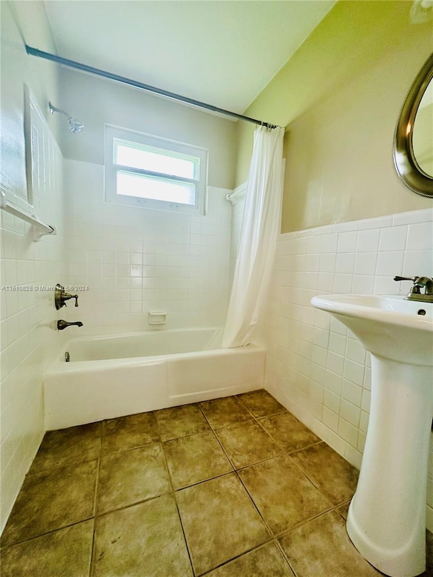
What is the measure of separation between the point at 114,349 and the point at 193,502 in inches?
55.0

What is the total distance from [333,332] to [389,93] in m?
1.18

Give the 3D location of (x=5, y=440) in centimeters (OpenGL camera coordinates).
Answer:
(-79, -57, -83)

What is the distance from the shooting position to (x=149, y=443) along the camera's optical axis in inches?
48.2

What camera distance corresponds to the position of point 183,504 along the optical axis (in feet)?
3.00

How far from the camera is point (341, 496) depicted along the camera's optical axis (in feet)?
3.18

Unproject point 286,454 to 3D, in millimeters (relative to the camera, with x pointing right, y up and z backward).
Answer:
(375, -888, -1187)

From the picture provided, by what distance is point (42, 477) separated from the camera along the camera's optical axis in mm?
1003

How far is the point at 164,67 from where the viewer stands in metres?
1.72

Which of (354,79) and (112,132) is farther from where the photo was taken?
(112,132)

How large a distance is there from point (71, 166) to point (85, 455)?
207 cm

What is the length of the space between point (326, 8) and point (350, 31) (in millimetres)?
283

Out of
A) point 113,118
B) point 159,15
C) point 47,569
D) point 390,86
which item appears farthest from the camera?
point 113,118

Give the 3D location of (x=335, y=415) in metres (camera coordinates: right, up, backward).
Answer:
(0.66, -0.70, -1.23)

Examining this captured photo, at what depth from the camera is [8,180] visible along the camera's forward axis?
33.3 inches

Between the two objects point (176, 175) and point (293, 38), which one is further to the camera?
point (176, 175)

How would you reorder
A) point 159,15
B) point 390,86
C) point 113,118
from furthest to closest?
point 113,118 > point 159,15 > point 390,86

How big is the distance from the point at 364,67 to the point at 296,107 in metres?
0.50

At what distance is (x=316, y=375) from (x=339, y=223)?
0.90 m

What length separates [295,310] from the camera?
1.51 metres

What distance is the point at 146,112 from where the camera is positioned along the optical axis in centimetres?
202

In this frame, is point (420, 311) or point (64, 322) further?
point (64, 322)

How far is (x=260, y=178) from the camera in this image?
65.0 inches
